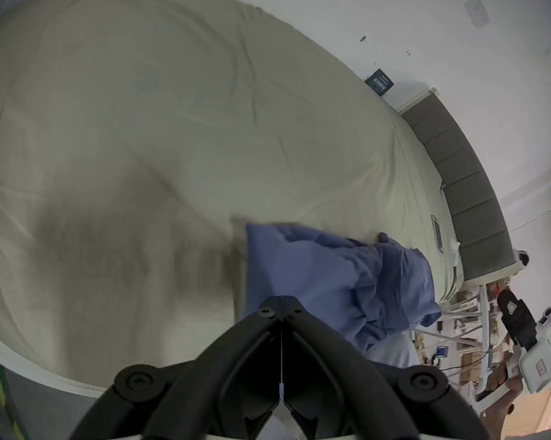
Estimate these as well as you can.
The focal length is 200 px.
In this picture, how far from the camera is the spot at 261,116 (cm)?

22.4 centimeters.

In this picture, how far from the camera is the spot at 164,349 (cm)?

10.6 centimeters.

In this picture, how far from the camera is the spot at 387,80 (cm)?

96.5 centimeters.

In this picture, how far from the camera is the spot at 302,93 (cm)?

31.0 centimeters.

